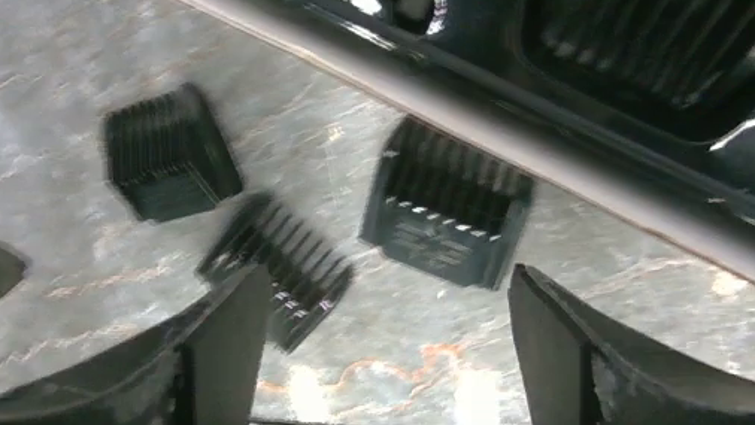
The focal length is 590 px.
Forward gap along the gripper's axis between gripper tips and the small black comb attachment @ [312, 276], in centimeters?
4
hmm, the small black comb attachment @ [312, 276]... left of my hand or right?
left
